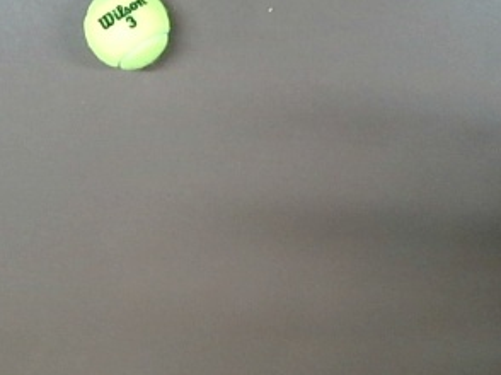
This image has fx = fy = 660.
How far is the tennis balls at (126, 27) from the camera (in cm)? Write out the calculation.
True size ≈ 7.1 cm
Endpoints: (82, 27), (171, 27)
Size in the image = 171 - 82 = 89 px
Depth = focal length · true size / size in the image = 660 · 7.1 / 89 = 52.7 cm
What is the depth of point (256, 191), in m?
0.609
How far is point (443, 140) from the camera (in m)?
0.604
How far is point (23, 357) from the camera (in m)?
0.636
